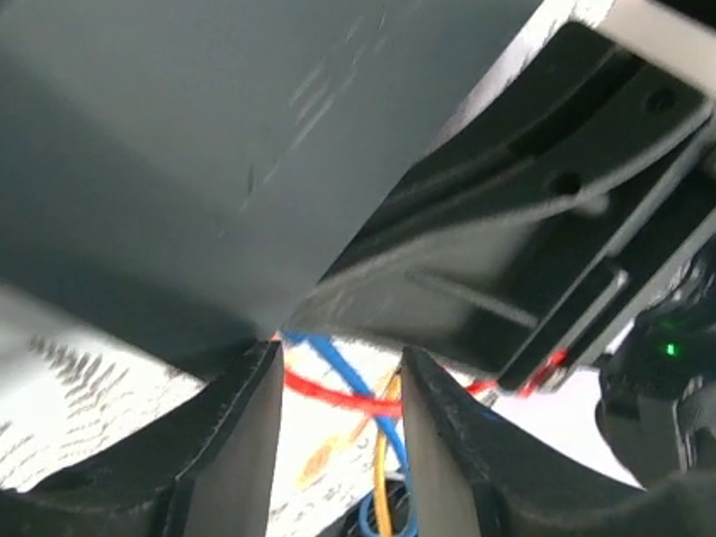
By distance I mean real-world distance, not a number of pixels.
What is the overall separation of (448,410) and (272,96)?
5.5 cm

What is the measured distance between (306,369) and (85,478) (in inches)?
7.15

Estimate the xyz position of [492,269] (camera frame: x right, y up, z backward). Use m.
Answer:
(0.038, 0.000, -0.190)

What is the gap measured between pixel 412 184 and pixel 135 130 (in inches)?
4.05

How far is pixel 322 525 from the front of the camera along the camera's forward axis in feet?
1.49

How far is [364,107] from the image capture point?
128 millimetres

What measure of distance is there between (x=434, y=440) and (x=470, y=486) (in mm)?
19

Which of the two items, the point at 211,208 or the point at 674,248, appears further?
the point at 674,248

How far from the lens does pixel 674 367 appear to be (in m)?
0.27

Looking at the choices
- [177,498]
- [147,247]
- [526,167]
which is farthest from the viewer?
[526,167]

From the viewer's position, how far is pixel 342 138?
0.417ft

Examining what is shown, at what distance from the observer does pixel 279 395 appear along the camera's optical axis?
0.14 metres

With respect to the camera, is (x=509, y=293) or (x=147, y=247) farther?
(x=509, y=293)

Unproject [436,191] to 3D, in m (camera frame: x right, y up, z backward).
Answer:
(0.021, 0.020, -0.178)

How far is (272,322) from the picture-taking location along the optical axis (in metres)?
0.15

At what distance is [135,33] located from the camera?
7.8cm

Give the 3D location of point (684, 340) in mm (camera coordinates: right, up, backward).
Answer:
(138, -30, -282)

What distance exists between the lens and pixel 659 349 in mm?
284

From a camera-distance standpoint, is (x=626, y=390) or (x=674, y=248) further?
(x=626, y=390)

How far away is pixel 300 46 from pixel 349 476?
36.7 centimetres

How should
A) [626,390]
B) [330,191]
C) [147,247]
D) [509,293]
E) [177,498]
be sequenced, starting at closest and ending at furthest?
1. [177,498]
2. [147,247]
3. [330,191]
4. [509,293]
5. [626,390]

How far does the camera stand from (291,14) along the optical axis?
0.318 ft

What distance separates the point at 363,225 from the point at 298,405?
0.438ft
